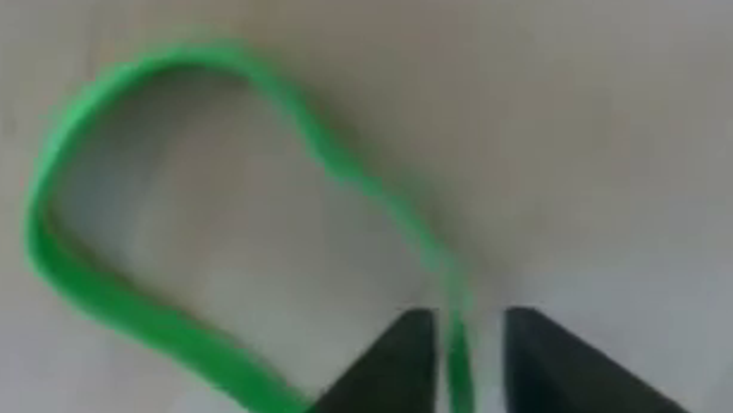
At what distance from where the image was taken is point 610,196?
11.0 cm

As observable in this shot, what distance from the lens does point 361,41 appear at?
0.313ft

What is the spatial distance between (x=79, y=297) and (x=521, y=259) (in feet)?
0.200

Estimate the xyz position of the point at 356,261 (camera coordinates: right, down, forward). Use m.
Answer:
(-0.001, 0.008, 0.109)

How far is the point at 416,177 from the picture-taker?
10.4cm

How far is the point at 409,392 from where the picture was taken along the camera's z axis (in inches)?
3.03

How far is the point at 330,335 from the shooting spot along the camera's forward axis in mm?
114

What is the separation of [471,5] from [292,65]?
0.023 m

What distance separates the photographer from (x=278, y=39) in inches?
3.71

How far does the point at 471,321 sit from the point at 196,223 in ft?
0.141

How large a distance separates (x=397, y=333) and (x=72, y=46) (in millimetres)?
51

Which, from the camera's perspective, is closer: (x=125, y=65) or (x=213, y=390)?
(x=125, y=65)

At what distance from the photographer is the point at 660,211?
0.112 meters

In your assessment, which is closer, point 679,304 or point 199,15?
point 199,15

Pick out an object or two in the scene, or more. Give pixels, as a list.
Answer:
- green rubber band (192, 58)

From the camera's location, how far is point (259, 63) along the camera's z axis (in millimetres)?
95

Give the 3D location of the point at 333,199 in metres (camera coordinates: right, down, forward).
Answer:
(-0.004, -0.001, 0.104)
